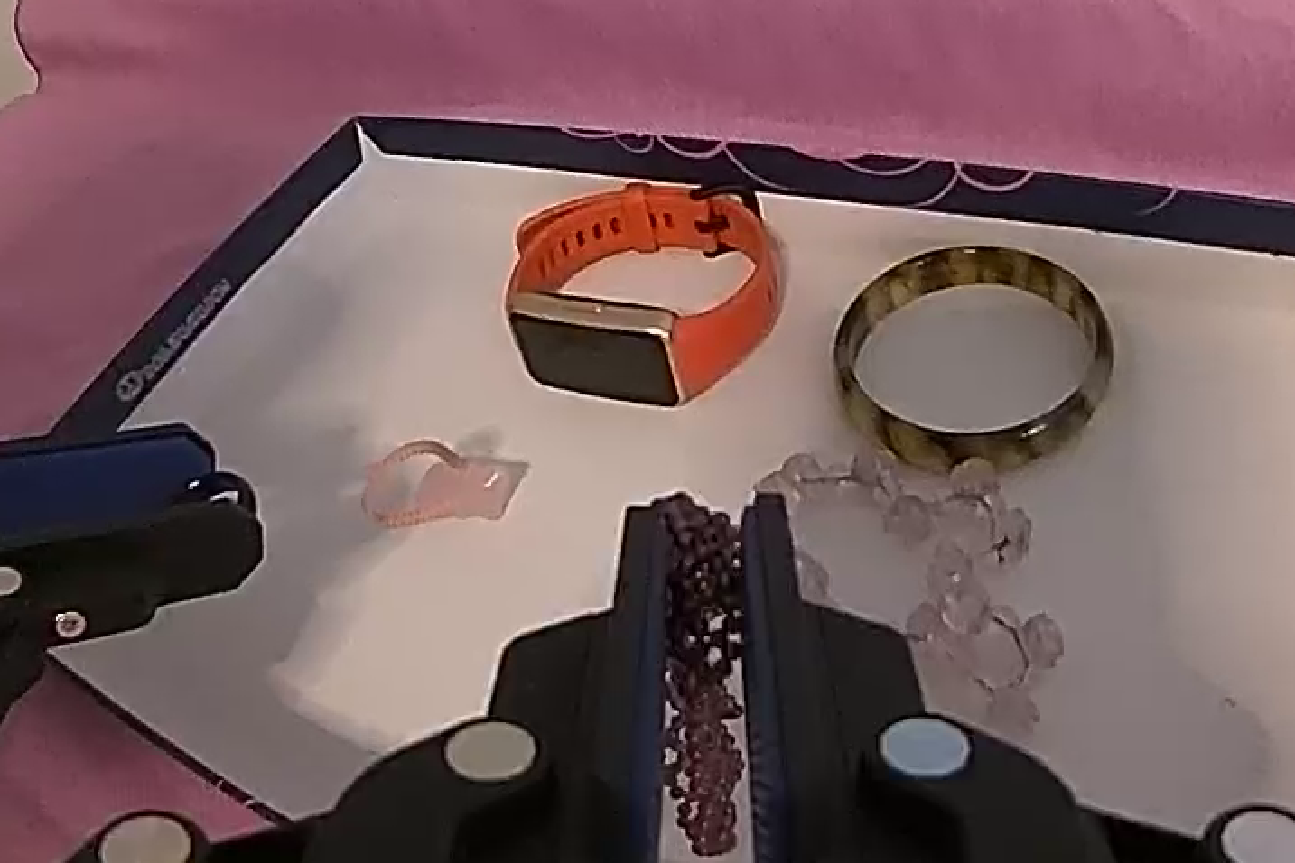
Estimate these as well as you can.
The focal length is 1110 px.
Quick one: depth of the orange watch?
24.7 cm
How broad is the orange watch?
6.9 cm
